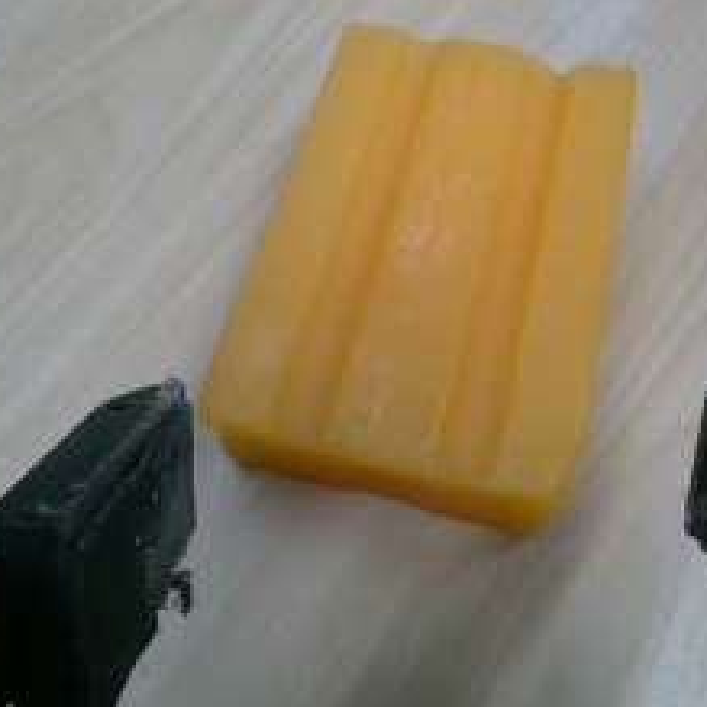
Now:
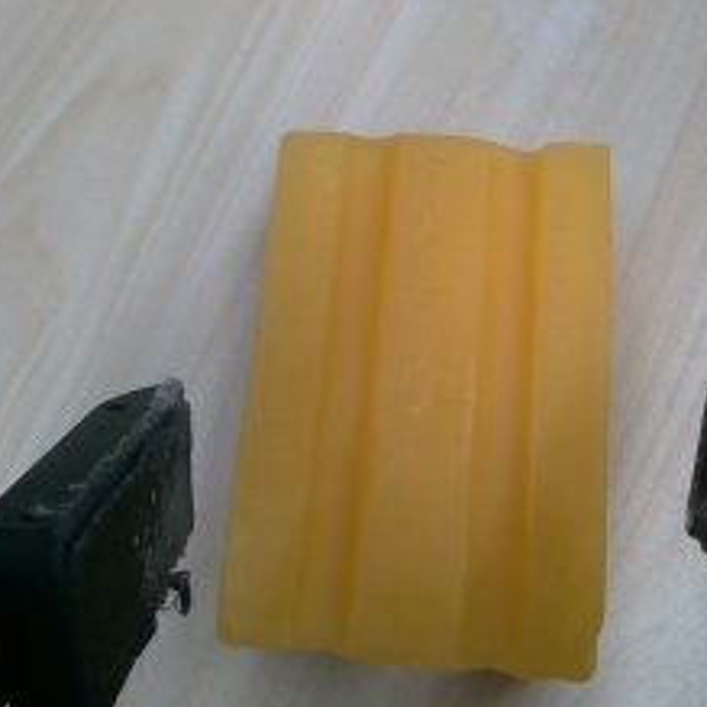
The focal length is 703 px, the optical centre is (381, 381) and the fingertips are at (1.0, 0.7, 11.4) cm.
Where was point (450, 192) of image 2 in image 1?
[486, 90]
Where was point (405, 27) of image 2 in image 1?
[466, 2]
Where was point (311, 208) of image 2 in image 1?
[355, 94]
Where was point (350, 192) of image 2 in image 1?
[393, 86]
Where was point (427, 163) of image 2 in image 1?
[470, 66]
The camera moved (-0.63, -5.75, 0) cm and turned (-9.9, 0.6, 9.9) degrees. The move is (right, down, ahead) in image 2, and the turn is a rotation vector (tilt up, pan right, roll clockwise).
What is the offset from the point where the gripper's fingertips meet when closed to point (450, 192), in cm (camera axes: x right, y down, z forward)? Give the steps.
In image 1: (486, 90)
Lens distortion: small
Corrected for the turn = (486, 90) rotated by (9.9, -0.6, -9.9) degrees = (421, -79)
Shift in y = -79 - 192 = -271 px
Pixels from centre = -79 - 381 = -460 px
Depth = (focal length × move down - pixels from centre × move ahead) / shift = (703 × (-5.75) - (-460) × 0) / (-271) = (-4042.25 - 0) / (-271) = -4042.25 / (-271) = 14.9 cm
Right of the camera = (x - centre x) × depth / focal length = (450 - 381) × 14.9 / 703 = 1.5 cm
Down from the camera = (y - centre y) × depth / focal length = (192 - 381) × 14.9 / 703 = -4.0 cm
From the fingertips = (right, down, depth) - fingertips = (1.5, -4.0, 14.9) - (1.0, 0.7, 11.4) = (0.5, -4.7, 3.5) cm
Would the fingertips close on that exact spot? no
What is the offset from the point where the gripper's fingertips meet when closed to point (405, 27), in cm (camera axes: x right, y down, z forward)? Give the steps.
In image 1: (466, 2)
Lens distortion: small
Corrected for the turn = (466, 2) rotated by (9.9, -0.6, -9.9) degrees = (383, -182)
Shift in y = -182 - 27 = -209 px
Pixels from centre = -182 - 381 = -563 px
Depth = (focal length × move down - pixels from centre × move ahead) / shift = (703 × (-5.75) - (-563) × 0) / (-209) = (-4042.25 - 0) / (-209) = -4042.25 / (-209) = 19.3 cm
Right of the camera = (x - centre x) × depth / focal length = (405 - 381) × 19.3 / 703 = 0.7 cm
Down from the camera = (y - centre y) × depth / focal length = (27 - 381) × 19.3 / 703 = -9.7 cm
From the fingertips = (right, down, depth) - fingertips = (0.7, -9.7, 19.3) - (1.0, 0.7, 11.4) = (-0.3, -10.4, 7.9) cm
Would the fingertips close on that exact spot? no
